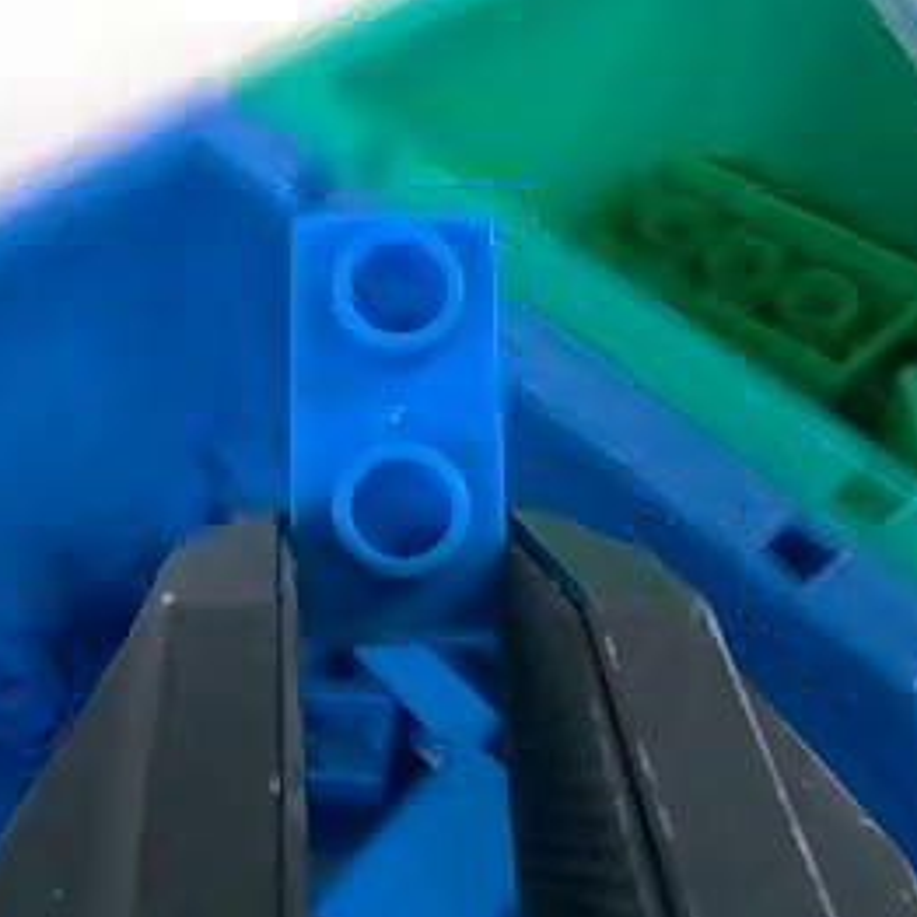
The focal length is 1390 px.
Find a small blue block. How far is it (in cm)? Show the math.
Pixel: (393, 295)
Opposite edges: (397, 218), (397, 635)
Size in pixels = 635 - 218 = 417 px
Actual size ≈ 3.0 cm
Depth = focal length * actual size / size in pixels = 1390 * 3.0 / 417 = 10.0 cm
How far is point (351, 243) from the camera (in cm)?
10.0
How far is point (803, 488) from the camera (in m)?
0.150
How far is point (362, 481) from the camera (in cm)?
9.7
